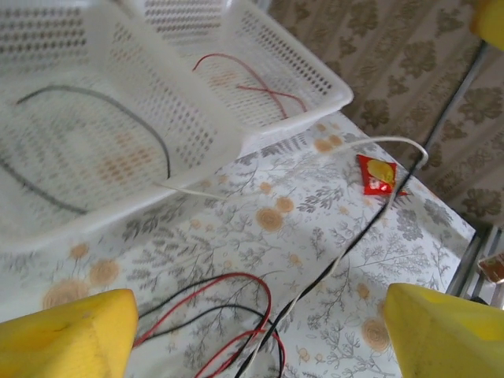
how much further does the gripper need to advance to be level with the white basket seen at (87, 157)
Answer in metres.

About 0.307 metres.

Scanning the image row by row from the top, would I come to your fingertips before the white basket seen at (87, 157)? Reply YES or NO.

NO.

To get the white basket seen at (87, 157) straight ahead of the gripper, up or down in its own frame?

Down.

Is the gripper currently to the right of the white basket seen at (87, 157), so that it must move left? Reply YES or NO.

YES.

